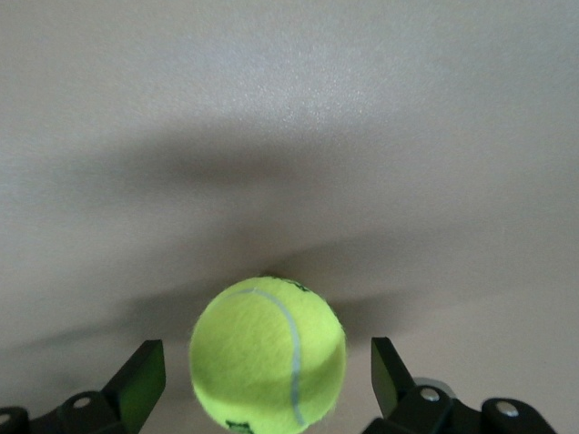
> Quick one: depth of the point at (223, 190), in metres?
approx. 0.170 m
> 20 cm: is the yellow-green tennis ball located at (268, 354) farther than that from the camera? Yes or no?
no
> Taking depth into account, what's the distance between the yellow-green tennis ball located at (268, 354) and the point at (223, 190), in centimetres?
approx. 7.9 cm
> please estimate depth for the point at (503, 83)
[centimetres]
approx. 16.6 cm
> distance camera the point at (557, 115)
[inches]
approx. 6.7 in
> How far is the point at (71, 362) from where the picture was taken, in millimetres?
approx. 186 mm
